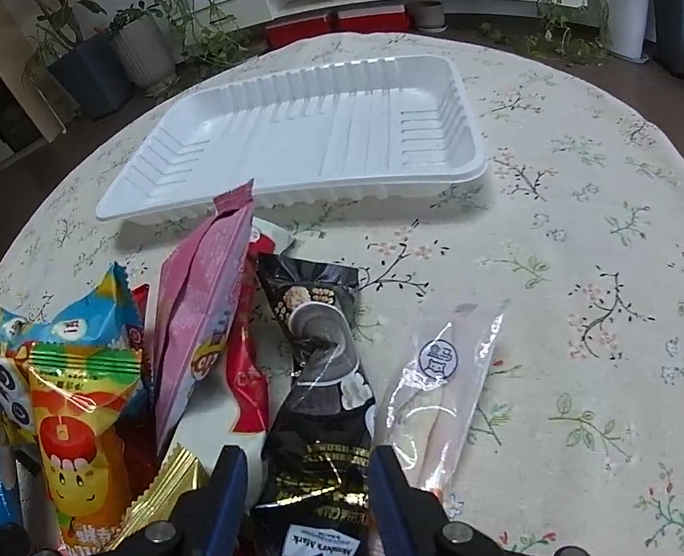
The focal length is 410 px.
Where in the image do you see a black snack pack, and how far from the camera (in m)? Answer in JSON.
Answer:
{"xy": [316, 359], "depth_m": 0.150}

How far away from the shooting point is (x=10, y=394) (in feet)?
0.375

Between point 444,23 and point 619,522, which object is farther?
point 444,23

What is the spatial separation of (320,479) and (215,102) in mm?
384

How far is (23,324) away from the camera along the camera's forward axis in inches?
4.77

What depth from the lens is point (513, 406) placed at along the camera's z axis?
6.09 inches

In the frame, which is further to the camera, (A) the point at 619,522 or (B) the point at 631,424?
(B) the point at 631,424

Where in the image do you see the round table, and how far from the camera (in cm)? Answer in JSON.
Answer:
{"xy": [600, 293], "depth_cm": 18.0}

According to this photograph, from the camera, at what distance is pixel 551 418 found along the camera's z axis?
14.7cm

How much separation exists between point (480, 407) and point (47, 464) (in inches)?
6.90

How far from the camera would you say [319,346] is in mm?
156

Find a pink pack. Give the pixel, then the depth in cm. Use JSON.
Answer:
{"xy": [205, 306], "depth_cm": 14.2}

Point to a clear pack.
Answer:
(442,385)

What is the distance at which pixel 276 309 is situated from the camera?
0.566 ft

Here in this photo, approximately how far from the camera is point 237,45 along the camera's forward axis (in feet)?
5.923

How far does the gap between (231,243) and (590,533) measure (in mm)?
177

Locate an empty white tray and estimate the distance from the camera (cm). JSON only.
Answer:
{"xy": [303, 128], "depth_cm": 32.9}

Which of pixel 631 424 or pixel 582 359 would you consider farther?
pixel 582 359

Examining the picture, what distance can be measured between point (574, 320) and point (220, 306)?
16.1 cm

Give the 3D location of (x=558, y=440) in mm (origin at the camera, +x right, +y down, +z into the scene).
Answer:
(92, 62, 140)

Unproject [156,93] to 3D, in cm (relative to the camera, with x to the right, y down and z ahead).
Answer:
(-102.1, -111.9, 200.2)

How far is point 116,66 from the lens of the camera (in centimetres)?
196.7
